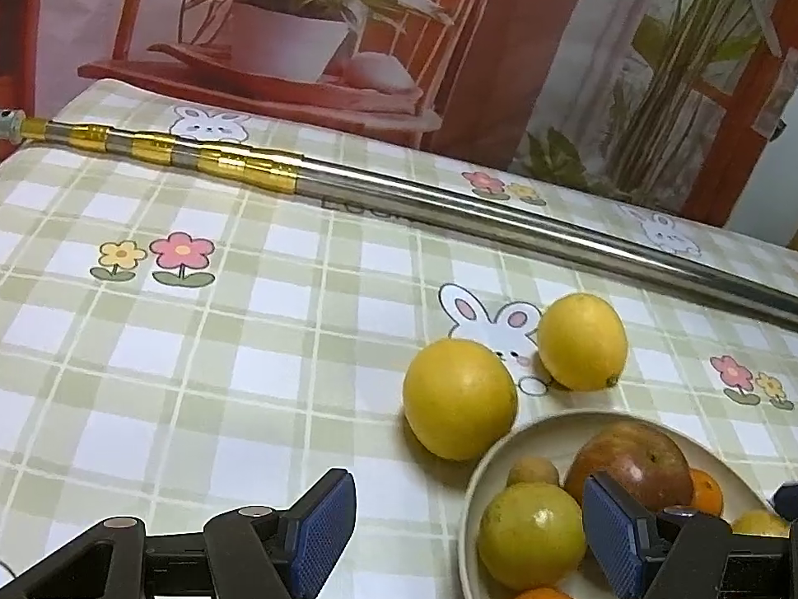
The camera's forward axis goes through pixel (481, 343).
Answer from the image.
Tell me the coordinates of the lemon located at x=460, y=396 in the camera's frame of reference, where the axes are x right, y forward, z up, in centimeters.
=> (-0.5, 27.1, -2.8)
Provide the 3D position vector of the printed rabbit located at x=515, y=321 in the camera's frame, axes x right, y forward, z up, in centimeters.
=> (2.9, 40.8, 0.8)
